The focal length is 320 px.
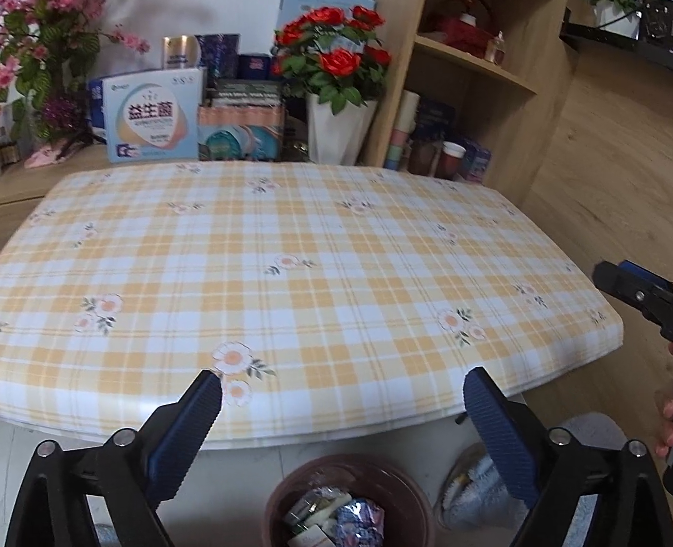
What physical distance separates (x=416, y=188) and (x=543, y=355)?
479mm

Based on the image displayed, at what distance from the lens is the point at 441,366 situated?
1.084ft

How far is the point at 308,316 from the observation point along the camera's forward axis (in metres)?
0.356

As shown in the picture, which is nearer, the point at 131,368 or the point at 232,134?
the point at 131,368

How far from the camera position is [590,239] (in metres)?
0.663

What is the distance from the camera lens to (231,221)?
1.553 feet

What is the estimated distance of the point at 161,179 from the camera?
0.556m

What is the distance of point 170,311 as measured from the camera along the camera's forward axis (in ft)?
1.052

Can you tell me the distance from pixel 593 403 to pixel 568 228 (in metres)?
0.507

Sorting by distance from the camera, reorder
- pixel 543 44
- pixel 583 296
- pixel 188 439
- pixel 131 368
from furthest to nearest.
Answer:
pixel 543 44, pixel 583 296, pixel 131 368, pixel 188 439

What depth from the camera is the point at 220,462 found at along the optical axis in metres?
0.611

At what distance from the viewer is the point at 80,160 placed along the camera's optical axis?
0.661m

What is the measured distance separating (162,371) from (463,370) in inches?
12.64

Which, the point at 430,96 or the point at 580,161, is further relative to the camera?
the point at 430,96

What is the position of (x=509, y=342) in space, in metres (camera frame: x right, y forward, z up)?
(0.233, 0.377, -0.092)

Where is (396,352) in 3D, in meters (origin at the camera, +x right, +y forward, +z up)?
(0.066, 0.337, -0.086)

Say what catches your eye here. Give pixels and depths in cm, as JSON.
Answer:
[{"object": "brown bin", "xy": [415, 501], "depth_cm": 40.6}, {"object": "table", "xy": [280, 259], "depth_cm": 42.4}]

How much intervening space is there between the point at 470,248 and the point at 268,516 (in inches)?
21.95
